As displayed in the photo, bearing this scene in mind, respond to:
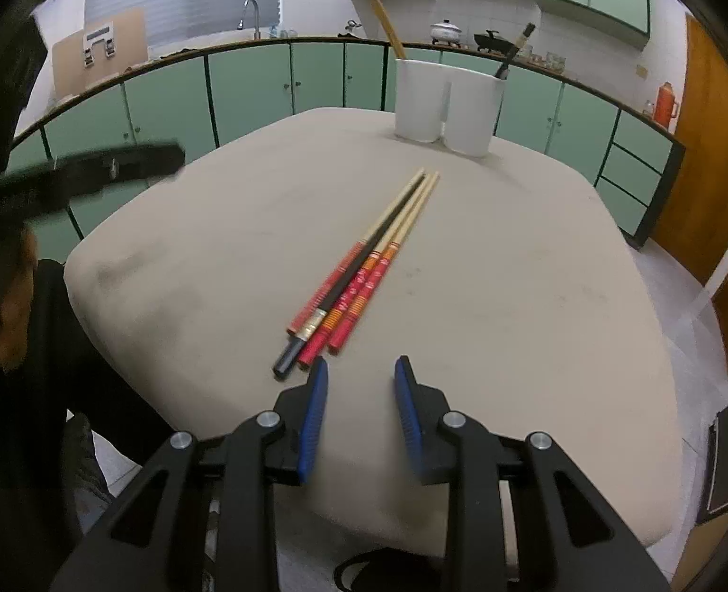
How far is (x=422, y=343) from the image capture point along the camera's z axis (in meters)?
0.148

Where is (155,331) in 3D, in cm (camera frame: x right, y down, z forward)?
(-12.7, 2.1, 14.3)

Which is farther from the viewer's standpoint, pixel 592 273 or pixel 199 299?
pixel 592 273

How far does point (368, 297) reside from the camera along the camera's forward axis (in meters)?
0.165

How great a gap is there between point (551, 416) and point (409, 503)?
0.084 m

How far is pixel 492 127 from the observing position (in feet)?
1.073

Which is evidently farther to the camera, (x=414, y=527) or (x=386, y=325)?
(x=386, y=325)

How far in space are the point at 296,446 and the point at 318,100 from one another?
196.7 cm

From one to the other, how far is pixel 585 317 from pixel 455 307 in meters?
0.105

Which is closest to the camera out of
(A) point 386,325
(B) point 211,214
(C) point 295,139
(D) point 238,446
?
(D) point 238,446

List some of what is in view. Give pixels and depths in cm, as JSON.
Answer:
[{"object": "table", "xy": [525, 316], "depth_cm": 16.3}]

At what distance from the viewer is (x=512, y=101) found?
131.8cm

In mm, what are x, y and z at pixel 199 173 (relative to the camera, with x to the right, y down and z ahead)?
(-205, -153, 297)

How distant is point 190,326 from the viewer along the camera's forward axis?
0.484 feet

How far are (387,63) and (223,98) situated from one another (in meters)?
1.308

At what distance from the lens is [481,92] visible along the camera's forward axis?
284 mm

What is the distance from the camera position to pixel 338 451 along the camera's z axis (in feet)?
0.359

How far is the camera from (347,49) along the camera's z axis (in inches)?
55.90
